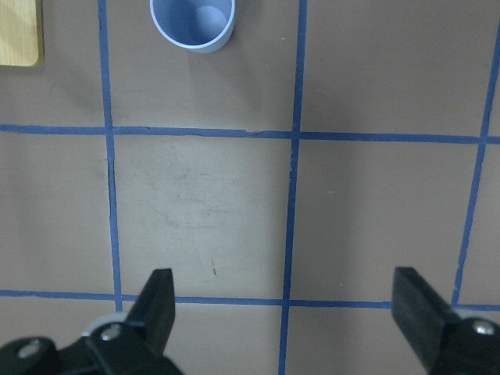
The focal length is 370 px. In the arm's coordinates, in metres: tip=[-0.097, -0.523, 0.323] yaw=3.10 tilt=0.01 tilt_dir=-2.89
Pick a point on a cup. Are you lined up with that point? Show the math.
Cup: at (198, 26)
Spot straight below the gripper: (268, 165)
Gap right in the picture ≈ -0.081 m
Gap up in the picture ≈ 0.171 m
Picture right, in the arm's axes = (cos(yaw), sin(yaw)) = (cos(3.10), sin(3.10)) = (-0.999, 0.042)
Picture up, in the arm's axes = (-sin(yaw), cos(yaw)) = (-0.042, -0.999)
Move = gap right × picture right + gap up × picture up = -0.081 × (-0.999, 0.042) + 0.171 × (-0.042, -0.999) = (0.074, -0.174) m
Goal = tip + move = (-0.097, -0.523) + (0.074, -0.174) = (-0.023, -0.697) m
Length of the move = √(0.074² + (-0.174)²) = 0.189 m
Lined up (within 0.02 m)? 0.189 ≥ 0.02, so no
